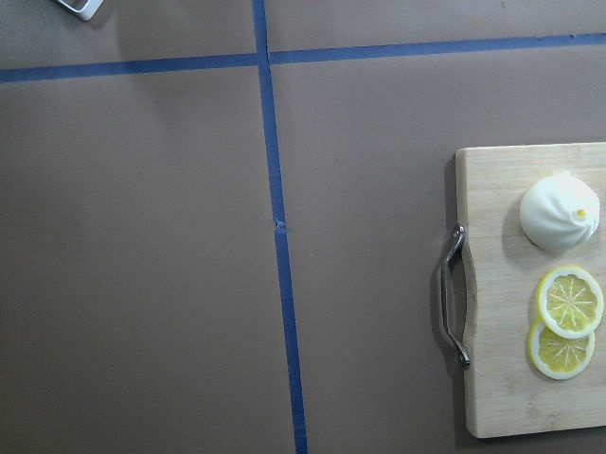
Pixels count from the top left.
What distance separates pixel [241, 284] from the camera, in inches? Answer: 14.0
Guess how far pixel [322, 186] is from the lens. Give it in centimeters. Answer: 35.9
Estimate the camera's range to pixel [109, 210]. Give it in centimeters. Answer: 34.7
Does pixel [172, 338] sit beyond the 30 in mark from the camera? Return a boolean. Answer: False
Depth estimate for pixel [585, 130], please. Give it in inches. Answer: 14.8
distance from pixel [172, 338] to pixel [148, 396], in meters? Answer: 0.051
